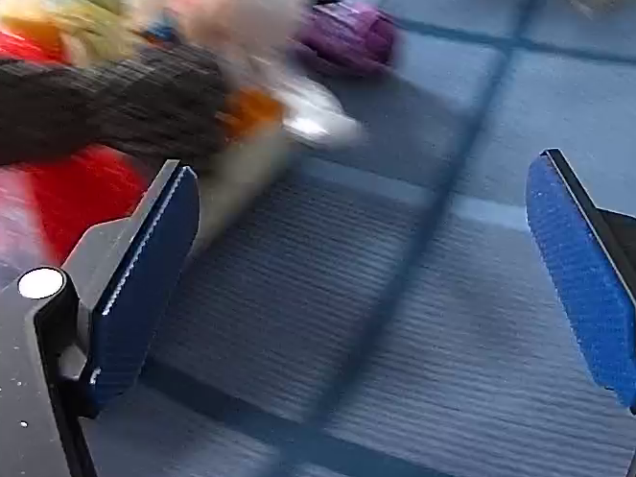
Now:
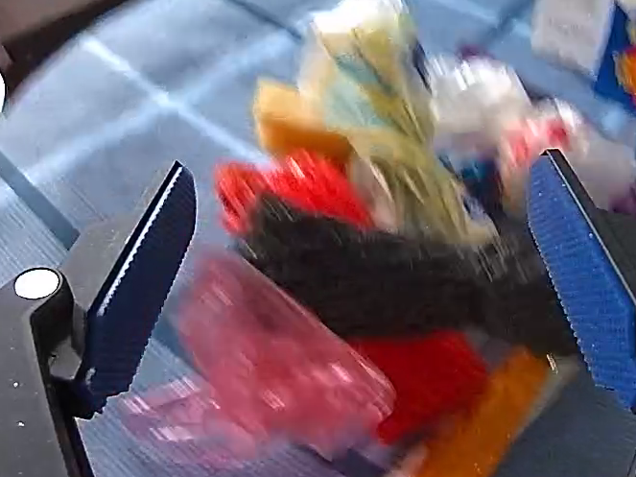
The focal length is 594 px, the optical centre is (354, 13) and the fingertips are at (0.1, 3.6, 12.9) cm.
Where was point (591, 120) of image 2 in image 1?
out of view
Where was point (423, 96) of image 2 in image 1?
out of view
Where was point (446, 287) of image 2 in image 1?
[62, 96]
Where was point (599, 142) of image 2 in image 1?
out of view
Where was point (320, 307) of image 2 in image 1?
out of view
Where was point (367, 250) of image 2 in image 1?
out of view
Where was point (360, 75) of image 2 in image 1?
out of view
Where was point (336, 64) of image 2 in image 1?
out of view
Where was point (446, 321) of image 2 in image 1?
[71, 132]
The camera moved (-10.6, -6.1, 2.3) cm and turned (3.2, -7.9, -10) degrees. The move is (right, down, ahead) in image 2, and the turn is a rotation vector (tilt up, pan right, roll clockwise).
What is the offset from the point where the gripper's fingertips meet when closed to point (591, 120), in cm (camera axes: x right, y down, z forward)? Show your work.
Same point in image 1: out of view, so can't triangulate
Estimated depth ≈ 33.5 cm
Right of the camera ≈ 14.3 cm
Down from the camera ≈ 6.5 cm
From the fingertips = (right, down, depth) - fingertips = (14.3, 6.5, 33.5) - (0.1, 3.6, 12.9) = (14.2, 2.9, 20.6) cm
Between the fingers? no
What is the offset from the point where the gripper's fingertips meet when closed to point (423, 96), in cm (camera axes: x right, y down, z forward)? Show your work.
Same point in image 1: out of view, so can't triangulate
Estimated depth ≈ 25.5 cm
Right of the camera = (x - centre x) · depth / focal length = (423 - 354) · 25.5 / 594 = 3.0 cm
Down from the camera = (y - centre y) · depth / focal length = (96 - 13) · 25.5 / 594 = 3.6 cm
From the fingertips = (right, down, depth) - fingertips = (3.0, 3.6, 25.5) - (0.1, 3.6, 12.9) = (2.9, 0.0, 12.6) cm
Between the fingers? no
